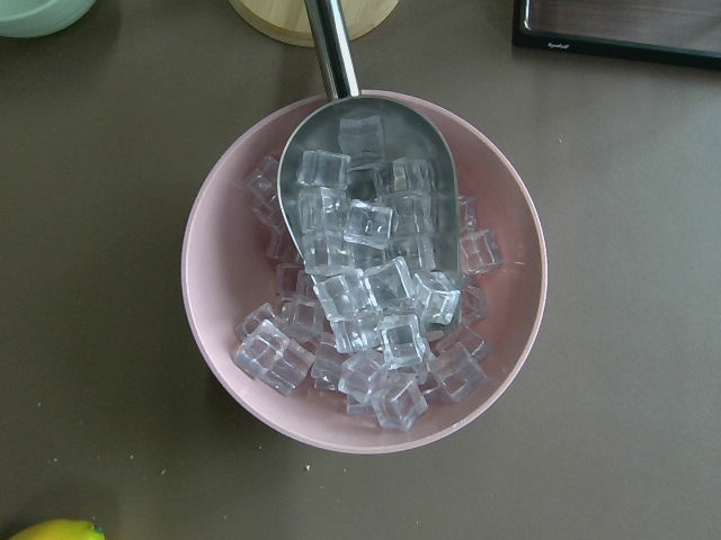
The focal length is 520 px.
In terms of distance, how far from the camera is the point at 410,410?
0.29 meters

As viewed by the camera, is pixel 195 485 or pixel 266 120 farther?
pixel 195 485

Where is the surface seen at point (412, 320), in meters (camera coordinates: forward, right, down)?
(0.287, 0.029, 0.029)

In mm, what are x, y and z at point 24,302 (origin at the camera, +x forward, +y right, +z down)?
(362, -235, 24)

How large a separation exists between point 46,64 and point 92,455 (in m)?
0.28

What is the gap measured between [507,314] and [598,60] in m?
0.23

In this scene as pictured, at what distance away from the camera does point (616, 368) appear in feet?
1.23

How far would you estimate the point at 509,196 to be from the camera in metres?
0.30

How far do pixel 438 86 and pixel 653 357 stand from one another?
25.7 centimetres

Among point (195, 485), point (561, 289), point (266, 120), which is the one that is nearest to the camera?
point (266, 120)

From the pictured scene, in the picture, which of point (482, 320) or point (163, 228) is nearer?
point (482, 320)

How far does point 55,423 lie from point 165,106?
237 mm

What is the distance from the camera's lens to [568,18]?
398mm

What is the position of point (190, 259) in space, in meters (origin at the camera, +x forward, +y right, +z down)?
(0.278, -0.091, -0.005)

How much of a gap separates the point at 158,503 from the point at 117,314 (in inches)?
5.18

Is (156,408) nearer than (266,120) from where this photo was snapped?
No

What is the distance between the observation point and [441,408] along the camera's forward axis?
0.966ft

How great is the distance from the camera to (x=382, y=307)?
28.8 cm

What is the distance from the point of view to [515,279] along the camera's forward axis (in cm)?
31.2

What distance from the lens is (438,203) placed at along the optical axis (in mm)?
292

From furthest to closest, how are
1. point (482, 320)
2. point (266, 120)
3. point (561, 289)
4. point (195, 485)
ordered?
1. point (561, 289)
2. point (195, 485)
3. point (482, 320)
4. point (266, 120)

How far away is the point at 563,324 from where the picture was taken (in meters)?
0.38

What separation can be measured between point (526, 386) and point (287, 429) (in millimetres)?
186
